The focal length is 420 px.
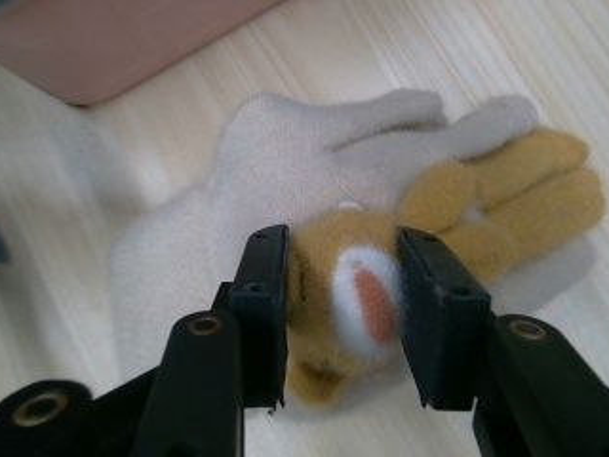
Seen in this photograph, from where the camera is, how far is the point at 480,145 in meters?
0.135

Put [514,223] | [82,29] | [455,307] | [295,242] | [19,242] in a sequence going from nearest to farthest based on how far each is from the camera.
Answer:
[455,307] → [295,242] → [514,223] → [82,29] → [19,242]

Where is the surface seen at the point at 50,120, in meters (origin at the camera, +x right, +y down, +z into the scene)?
(-0.121, -0.051, 0.195)

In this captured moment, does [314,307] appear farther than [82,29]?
No

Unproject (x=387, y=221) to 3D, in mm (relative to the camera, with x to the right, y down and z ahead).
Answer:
(19, -2, 98)

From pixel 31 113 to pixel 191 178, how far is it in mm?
87

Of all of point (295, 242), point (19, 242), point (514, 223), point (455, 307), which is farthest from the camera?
point (19, 242)

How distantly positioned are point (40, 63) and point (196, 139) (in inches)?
2.57

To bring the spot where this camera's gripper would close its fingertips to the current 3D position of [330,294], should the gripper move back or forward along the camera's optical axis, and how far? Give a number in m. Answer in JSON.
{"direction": "back", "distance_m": 0.029}

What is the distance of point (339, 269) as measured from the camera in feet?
0.277

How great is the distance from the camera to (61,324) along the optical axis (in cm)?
17.9

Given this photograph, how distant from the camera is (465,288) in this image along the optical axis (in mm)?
74

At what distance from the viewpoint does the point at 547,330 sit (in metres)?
0.068

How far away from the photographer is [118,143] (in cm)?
19.2

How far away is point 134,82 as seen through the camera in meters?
0.190

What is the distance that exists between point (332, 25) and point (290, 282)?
6.07 inches

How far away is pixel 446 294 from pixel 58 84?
17.5cm

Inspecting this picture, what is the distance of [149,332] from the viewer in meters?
0.171

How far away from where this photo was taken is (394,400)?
0.555ft

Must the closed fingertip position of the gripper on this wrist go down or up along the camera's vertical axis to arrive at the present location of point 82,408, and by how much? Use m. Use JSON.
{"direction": "down", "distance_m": 0.017}

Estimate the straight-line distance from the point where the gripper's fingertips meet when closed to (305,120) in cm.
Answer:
4.2

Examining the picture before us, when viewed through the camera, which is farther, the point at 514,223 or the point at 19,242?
the point at 19,242

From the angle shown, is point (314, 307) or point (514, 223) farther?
point (514, 223)

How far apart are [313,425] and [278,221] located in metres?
0.099

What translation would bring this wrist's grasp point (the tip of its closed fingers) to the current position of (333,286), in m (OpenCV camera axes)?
(-0.002, 0.005, -0.029)

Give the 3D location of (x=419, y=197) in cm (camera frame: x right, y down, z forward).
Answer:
(3.1, -0.8, 11.0)

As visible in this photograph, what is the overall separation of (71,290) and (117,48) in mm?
105
